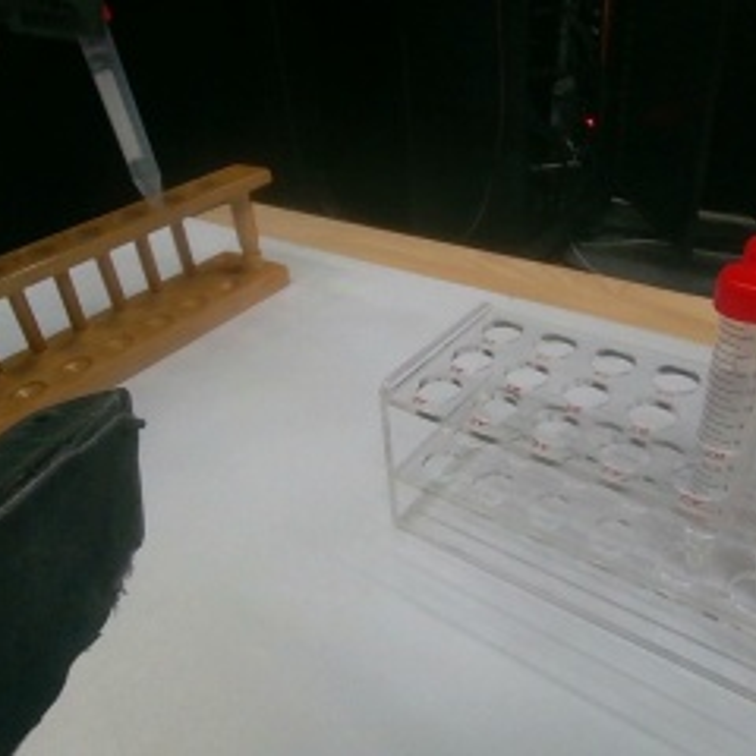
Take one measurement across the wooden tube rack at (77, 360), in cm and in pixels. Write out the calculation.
Actual span ≈ 8.9 cm
Opposite edges: (66, 232), (125, 379)
Apparent span = √((125 − 66)² + (379 − 232)²) = 158 px
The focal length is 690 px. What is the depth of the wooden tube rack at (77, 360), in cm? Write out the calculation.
Depth = focal length × actual span ÷ apparent span = 690 × 8.9 ÷ 158 = 38.9 cm
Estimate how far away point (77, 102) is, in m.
1.222
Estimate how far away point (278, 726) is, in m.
0.224
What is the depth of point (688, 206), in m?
1.596
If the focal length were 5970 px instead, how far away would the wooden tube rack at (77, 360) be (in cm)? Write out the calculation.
Depth = focal length × actual span ÷ apparent span = 5970 × 8.9 ÷ 158 = 336.3 cm
